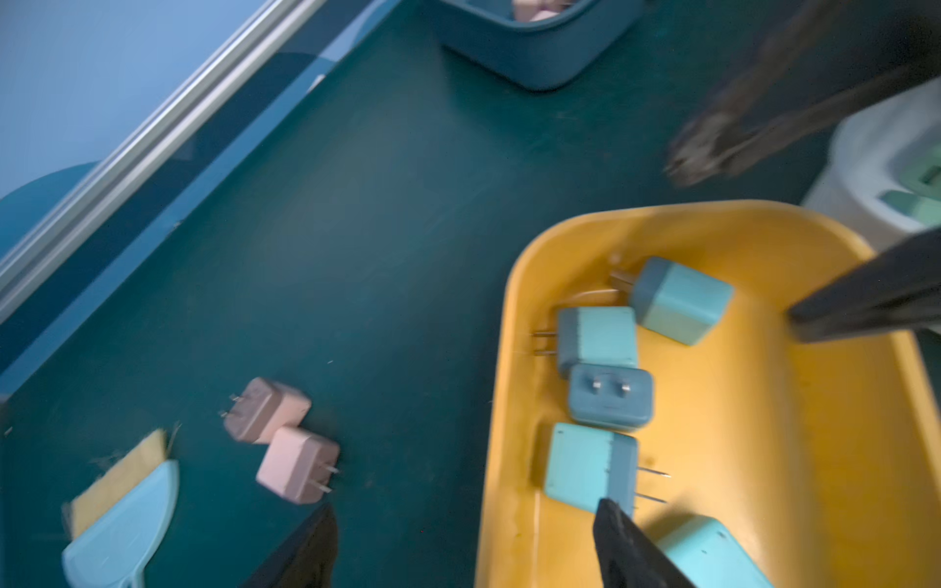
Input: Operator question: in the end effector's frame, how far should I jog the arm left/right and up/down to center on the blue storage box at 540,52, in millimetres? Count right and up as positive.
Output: 65, 147
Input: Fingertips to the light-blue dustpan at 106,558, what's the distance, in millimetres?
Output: 377
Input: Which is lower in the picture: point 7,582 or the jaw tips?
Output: point 7,582
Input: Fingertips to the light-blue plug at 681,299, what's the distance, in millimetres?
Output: 151
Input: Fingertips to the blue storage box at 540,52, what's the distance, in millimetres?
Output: 327
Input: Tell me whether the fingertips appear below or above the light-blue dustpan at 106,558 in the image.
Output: above
